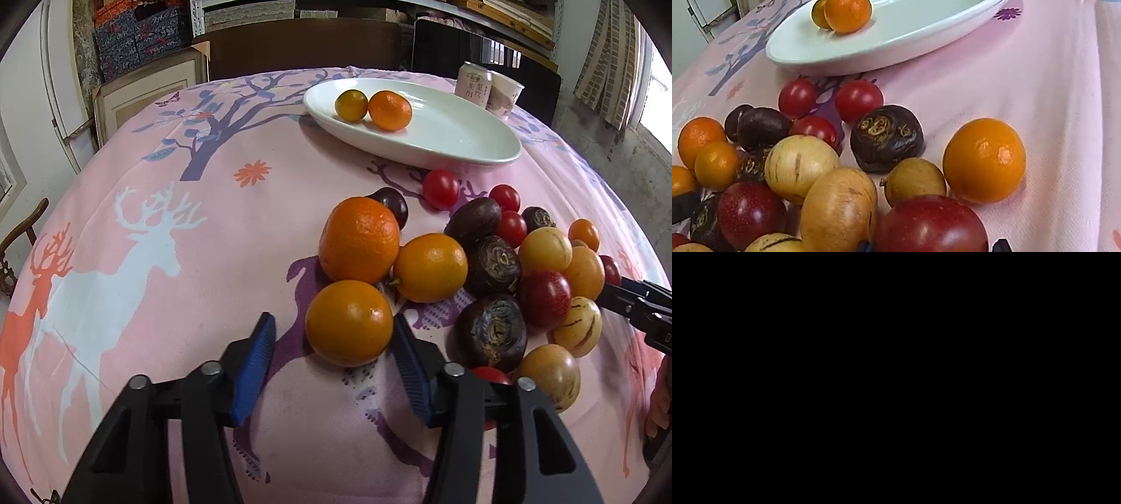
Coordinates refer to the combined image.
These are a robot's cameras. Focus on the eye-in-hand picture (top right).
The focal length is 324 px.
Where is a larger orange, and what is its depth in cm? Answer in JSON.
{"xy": [983, 158], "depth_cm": 12.9}
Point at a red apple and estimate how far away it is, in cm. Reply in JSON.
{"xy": [930, 248], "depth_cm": 10.1}
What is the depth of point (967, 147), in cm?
13.4
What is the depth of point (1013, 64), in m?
0.210
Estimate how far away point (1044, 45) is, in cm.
21.8
